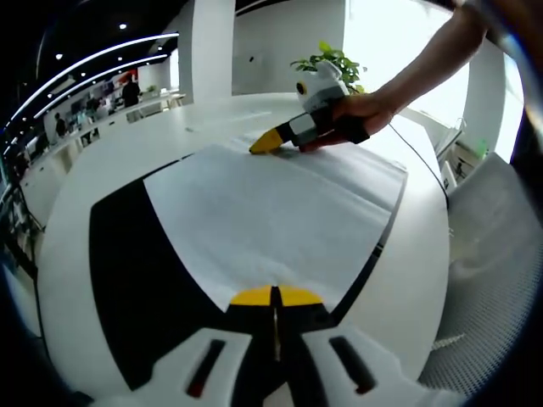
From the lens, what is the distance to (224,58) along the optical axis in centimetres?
206.0

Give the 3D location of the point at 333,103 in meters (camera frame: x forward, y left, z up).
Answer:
(0.227, -0.089, 0.149)

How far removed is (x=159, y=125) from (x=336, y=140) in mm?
572

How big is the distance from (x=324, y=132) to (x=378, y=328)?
251 millimetres

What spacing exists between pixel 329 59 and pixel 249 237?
96.2 centimetres

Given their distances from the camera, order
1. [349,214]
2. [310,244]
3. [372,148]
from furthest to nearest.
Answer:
1. [372,148]
2. [349,214]
3. [310,244]

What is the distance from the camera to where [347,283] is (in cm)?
12.2

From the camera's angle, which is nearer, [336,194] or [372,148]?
[336,194]

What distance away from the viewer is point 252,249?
5.72 inches

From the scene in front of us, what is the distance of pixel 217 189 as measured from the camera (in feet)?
0.68

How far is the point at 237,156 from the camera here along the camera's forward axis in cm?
26.6

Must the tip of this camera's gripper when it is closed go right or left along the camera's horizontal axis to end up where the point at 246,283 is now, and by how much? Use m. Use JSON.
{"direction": "left", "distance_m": 0.024}

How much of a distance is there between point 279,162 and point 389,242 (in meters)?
0.18

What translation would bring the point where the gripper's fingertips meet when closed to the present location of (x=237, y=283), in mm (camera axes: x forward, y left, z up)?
(6, 31, -1)

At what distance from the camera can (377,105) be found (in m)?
0.20

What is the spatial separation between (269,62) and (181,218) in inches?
130.40

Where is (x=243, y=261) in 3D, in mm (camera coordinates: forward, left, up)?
(136, 25, -47)

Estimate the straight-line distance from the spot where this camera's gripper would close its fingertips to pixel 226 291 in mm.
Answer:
39

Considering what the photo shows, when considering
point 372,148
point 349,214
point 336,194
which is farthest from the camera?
point 372,148

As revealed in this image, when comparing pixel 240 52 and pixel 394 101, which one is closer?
pixel 394 101

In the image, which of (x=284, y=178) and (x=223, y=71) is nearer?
(x=284, y=178)

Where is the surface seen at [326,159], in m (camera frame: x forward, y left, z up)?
(0.264, -0.081, 0.068)

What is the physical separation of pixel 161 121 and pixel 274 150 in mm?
558

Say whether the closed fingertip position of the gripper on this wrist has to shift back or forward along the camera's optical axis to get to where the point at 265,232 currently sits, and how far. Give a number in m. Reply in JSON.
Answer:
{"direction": "forward", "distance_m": 0.043}

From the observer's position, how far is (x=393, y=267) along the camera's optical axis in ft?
0.43

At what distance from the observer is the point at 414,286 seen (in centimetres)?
11.5

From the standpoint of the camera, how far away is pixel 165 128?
44.4 cm
